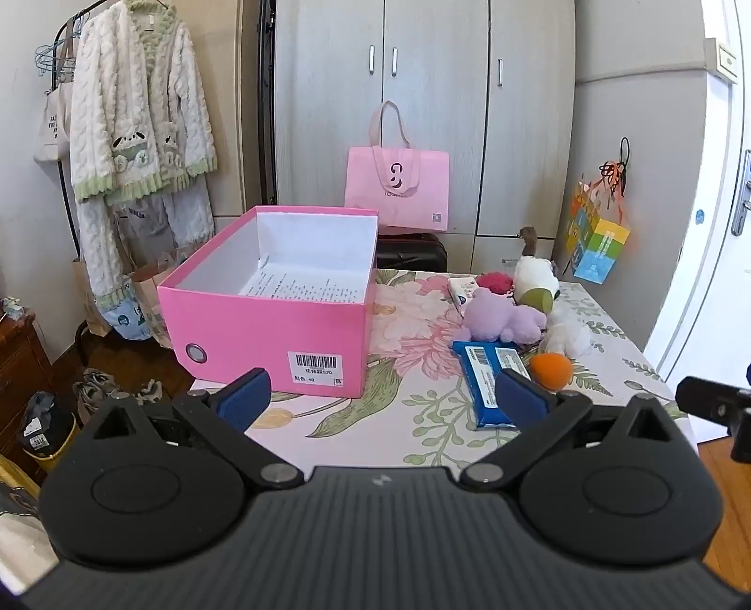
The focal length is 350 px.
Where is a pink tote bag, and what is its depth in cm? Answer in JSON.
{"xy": [402, 183], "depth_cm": 102.9}
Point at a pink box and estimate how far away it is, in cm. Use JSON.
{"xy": [233, 318], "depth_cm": 29.2}
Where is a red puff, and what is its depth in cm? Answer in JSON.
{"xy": [496, 282], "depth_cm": 49.7}
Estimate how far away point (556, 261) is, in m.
1.260
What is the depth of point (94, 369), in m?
1.142
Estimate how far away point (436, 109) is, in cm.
102.3
